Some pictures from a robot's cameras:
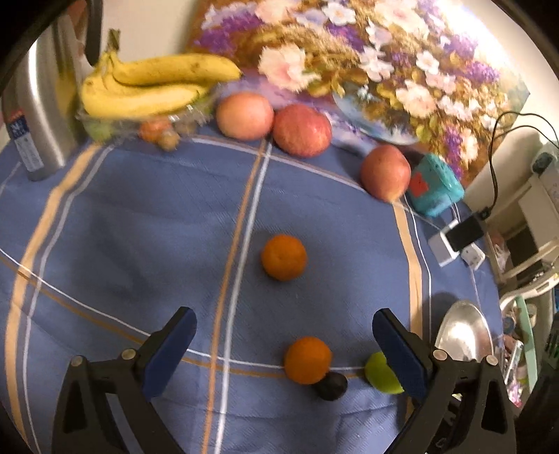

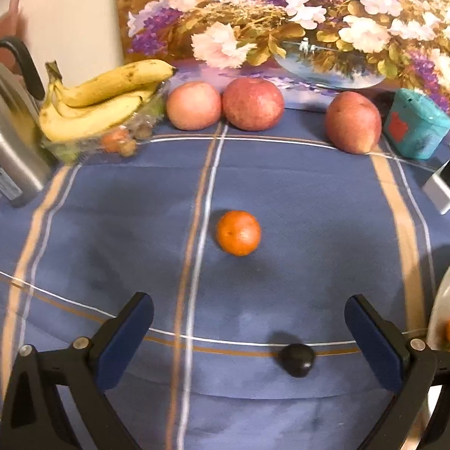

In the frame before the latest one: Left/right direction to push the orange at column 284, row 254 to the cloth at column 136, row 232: left.
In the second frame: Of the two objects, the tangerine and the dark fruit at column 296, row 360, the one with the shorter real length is the dark fruit.
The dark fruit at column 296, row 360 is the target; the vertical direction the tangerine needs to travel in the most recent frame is down.
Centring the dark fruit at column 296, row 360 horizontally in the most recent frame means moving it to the left.
